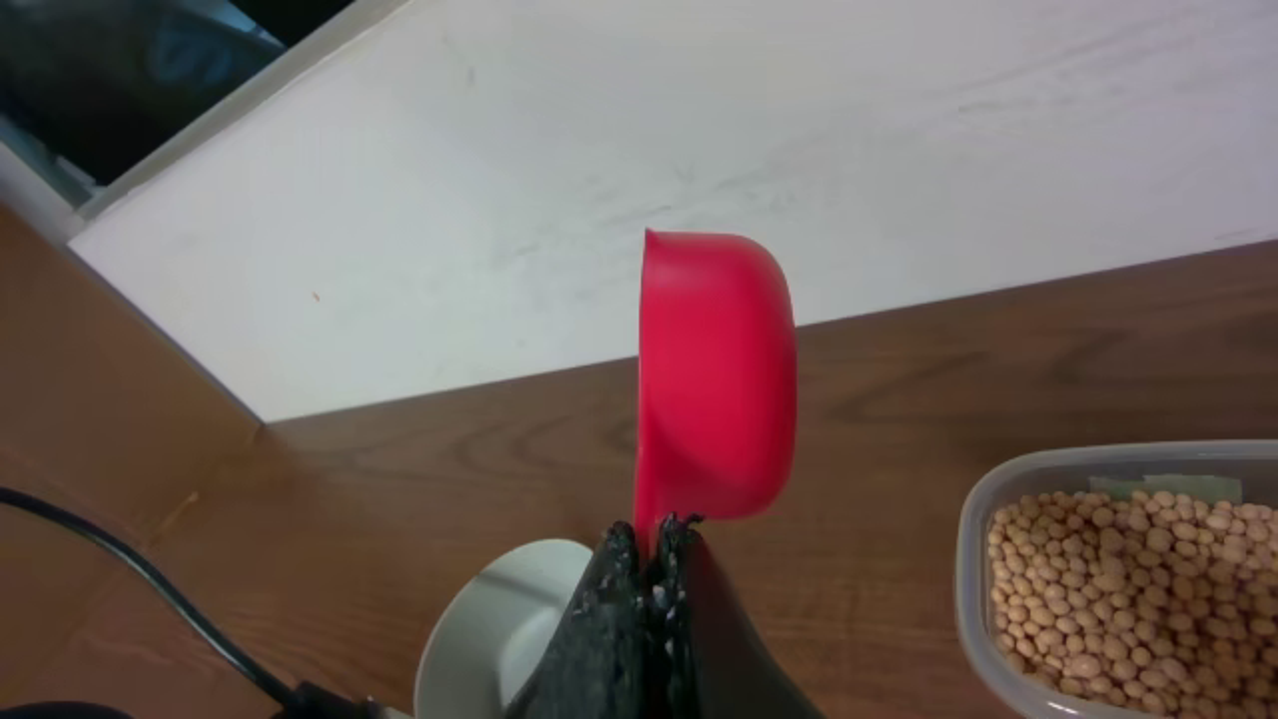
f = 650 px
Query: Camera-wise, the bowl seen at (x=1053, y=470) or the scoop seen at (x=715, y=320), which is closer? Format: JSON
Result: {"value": "scoop"}
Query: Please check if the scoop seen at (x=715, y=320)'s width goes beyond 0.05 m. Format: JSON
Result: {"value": false}
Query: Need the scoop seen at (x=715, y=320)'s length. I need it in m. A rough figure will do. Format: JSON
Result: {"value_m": 0.05}
